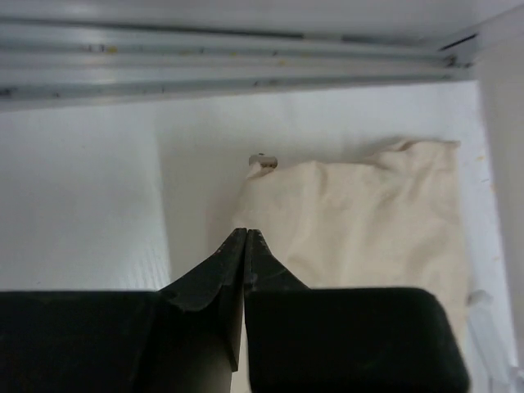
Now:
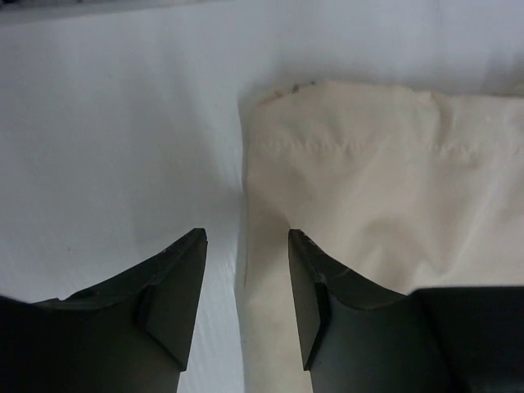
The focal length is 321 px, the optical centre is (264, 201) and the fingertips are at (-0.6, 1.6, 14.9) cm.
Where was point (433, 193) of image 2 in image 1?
[321, 229]
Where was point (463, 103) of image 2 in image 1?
[333, 168]
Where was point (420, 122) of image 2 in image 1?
[308, 180]
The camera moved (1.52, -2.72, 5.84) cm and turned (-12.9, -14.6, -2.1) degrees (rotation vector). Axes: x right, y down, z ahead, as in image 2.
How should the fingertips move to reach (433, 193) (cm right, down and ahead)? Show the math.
In image 1: (321, 229)
Lens distortion: small
Corrected for the turn = (321, 229) rotated by (12.9, 14.6, 2.1) degrees = (413, 159)
Shift in y = 159 − 193 = -34 px
Pixels from centre = 159 − 201 = -42 px
Depth = (focal length × move down − pixels from centre × move ahead) / shift = (321 × (-2.72) − (-42) × 5.84) / (-34) = (-873.12 − (-245.28)) / (-34) = -627.84 / (-34) = 18.5 cm
Right of the camera ≈ 9.9 cm
Down from the camera ≈ -0.4 cm
Offset = (right, down, depth) − fingertips = (9.9, -0.4, 18.5) − (-0.6, 1.6, 14.9) = (10.5, -2.0, 3.6) cm
Would closing now pinch that exact spot? no
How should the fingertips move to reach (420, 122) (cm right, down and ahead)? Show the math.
In image 1: (308, 180)
Lens distortion: small
Corrected for the turn = (308, 180) rotated by (12.9, 14.6, 2.1) degrees = (403, 104)
Shift in y = 104 − 122 = -18 px
Pixels from centre = 104 − 201 = -97 px
Depth = (focal length × move down − pixels from centre × move ahead) / shift = (321 × (-2.72) − (-97) × 5.84) / (-18) = (-873.12 − (-566.48)) / (-18) = -306.64 / (-18) = 17.0 cm
Right of the camera = (x − centre x) × depth / focal length = (420 − 264) × 17.0 / 321 = 8.3 cm
Down from the camera = (y − centre y) × depth / focal length = (122 − 201) × 17.0 / 321 = -4.2 cm
Offset = (right, down, depth) − fingertips = (8.3, -4.2, 17.0) − (-0.6, 1.6, 14.9) = (8.9, -5.8, 2.1) cm
Would closing now pinch that exact spot? no
